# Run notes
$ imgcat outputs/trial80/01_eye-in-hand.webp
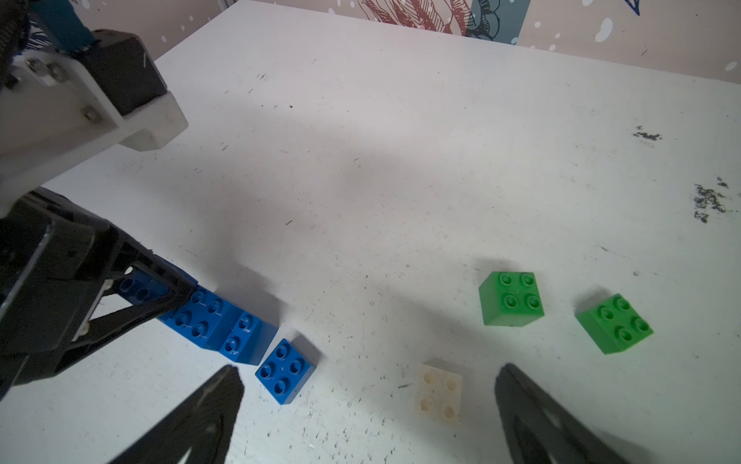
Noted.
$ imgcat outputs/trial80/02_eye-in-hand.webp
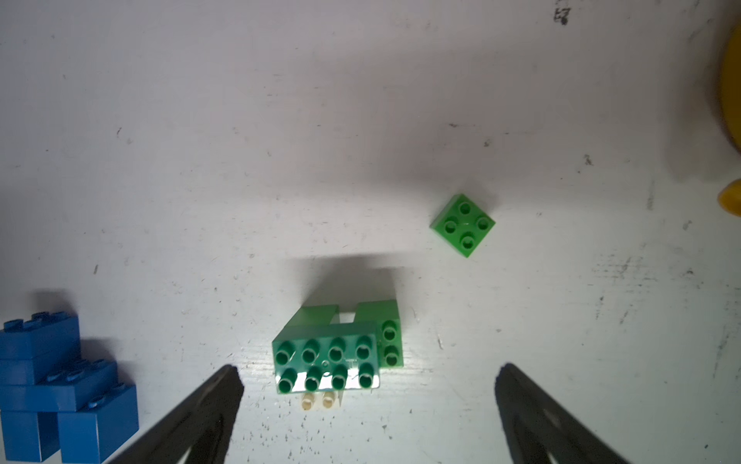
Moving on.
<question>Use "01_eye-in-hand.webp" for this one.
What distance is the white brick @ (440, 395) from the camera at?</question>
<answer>0.185 meters</answer>
